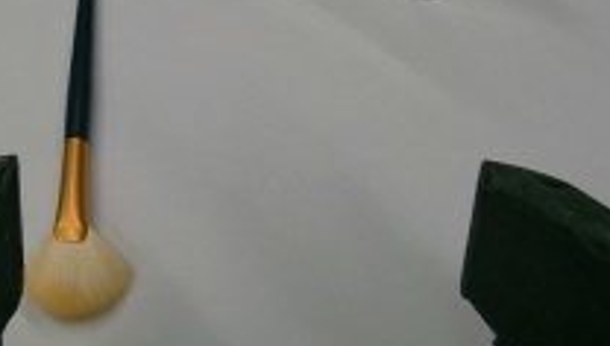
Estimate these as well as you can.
### What's the distance from my viewpoint to the fan brush at pixel (77,221)?
Options: 16.3cm | 10.9cm
16.3cm

### Distance of the surface at (239,227) relative to the fan brush at pixel (77,221)?
Options: 4.4cm | 2.2cm
4.4cm

### Q: distance between the surface at (309,250) and the surface at (538,274)?
Options: 14.4cm | 8.9cm
8.9cm

### distance from camera to the surface at (538,274)?
Options: 18.0cm | 9.0cm | 36.2cm | 4.5cm
9.0cm

### Who's closer to the camera, the surface at (71,297) or the surface at (239,227)?
Options: the surface at (71,297) | the surface at (239,227)
the surface at (71,297)

### which is nearer, the surface at (265,259) or the surface at (508,200)
Options: the surface at (265,259) | the surface at (508,200)
the surface at (508,200)

